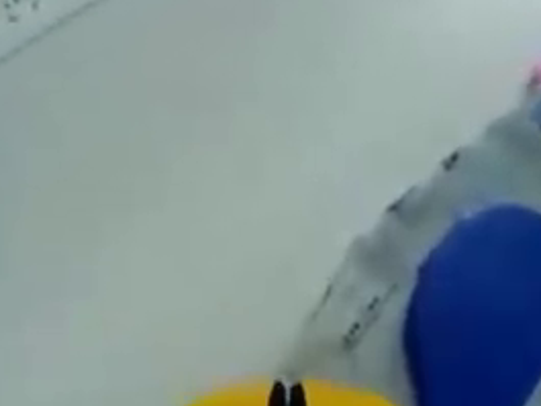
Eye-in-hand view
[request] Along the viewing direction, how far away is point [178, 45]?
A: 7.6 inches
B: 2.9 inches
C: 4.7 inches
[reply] A
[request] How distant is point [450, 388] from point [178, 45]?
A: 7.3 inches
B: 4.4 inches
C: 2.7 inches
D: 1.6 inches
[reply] A
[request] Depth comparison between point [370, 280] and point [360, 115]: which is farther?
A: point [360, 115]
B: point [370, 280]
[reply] A
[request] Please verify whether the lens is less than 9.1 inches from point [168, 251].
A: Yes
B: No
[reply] A
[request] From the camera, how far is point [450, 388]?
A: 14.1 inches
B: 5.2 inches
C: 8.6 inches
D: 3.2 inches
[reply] B
